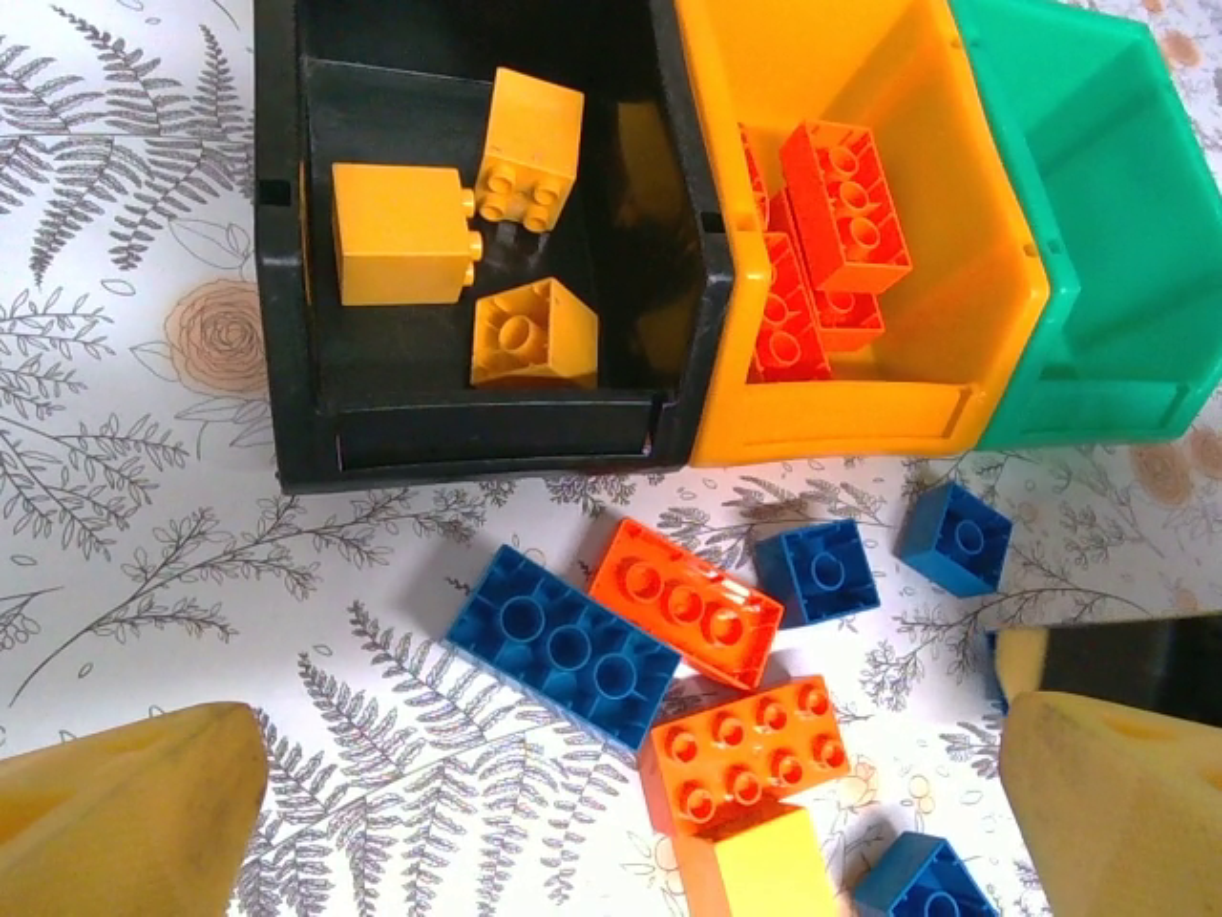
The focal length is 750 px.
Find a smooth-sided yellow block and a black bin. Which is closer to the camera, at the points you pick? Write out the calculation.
Smooth-sided yellow block: pixel (409, 249), depth ≈ 22.3 cm
Black bin: pixel (363, 81), depth ≈ 27.3 cm
Compare the depths: 22.3 < 27.3
Closer: smooth-sided yellow block
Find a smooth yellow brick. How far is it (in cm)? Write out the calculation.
Pixel: (537, 333)
Edge pixels: (474, 333), (596, 333)
Size in the image = 596 − 474 = 122 px
Actual size ≈ 4.1 cm
Distance from the camera = focal length × actual size / size in the image = 750 × 4.1 / 122 = 25.2 cm
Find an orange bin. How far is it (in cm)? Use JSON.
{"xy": [881, 65], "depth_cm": 30.1}
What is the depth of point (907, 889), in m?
0.226
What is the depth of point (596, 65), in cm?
26.9
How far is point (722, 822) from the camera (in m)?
0.216
